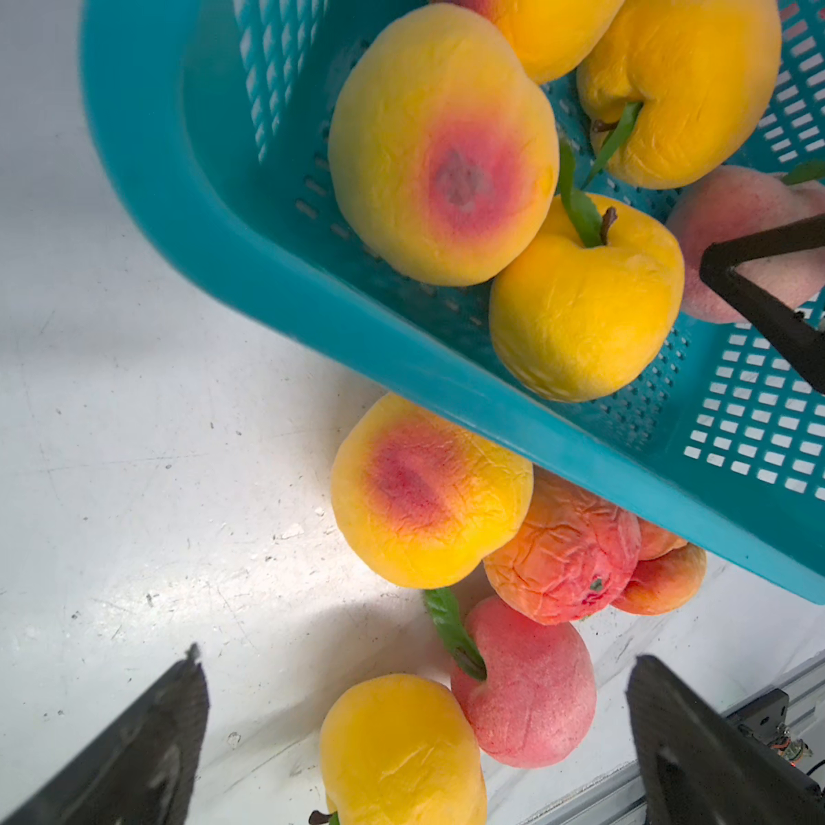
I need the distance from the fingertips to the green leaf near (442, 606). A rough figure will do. approx. 15 cm
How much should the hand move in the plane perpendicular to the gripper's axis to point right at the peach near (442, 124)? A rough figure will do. right 1 cm / up 10 cm
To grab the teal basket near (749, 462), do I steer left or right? right
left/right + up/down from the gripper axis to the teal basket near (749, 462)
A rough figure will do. right 20 cm / down 6 cm
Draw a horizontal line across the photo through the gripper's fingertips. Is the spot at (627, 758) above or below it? below
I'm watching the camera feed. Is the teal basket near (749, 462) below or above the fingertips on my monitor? above
